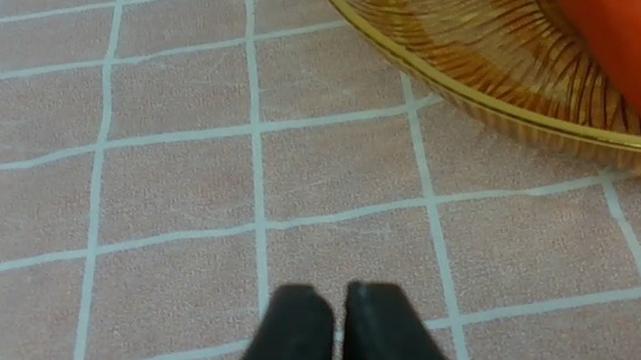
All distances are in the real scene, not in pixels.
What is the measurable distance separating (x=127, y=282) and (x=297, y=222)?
50 mm

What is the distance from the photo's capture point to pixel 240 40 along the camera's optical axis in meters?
0.36

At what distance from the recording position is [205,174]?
0.32 metres

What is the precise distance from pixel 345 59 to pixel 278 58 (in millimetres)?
23

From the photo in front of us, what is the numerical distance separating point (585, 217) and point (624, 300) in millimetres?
28

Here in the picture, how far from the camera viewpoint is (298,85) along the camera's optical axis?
1.113 feet

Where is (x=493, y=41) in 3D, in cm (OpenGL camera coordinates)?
(5.6, 4.5, -33.9)

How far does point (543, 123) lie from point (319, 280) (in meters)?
0.07

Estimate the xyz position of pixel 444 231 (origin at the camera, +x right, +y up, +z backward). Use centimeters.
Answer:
(3.4, -1.4, -29.1)

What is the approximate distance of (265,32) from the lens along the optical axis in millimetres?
360

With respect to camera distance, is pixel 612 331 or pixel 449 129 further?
pixel 449 129

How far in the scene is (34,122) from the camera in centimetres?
34.2

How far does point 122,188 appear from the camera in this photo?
31.7 cm

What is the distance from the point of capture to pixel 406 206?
0.981ft

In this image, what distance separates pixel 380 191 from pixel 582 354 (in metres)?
0.07

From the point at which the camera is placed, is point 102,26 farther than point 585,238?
Yes

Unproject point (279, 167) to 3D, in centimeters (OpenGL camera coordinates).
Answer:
(-1.2, 0.4, -31.6)

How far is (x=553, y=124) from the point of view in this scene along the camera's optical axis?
267 mm

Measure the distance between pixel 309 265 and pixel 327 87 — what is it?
0.234 ft

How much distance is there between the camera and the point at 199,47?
358 millimetres

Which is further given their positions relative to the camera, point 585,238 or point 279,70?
point 279,70
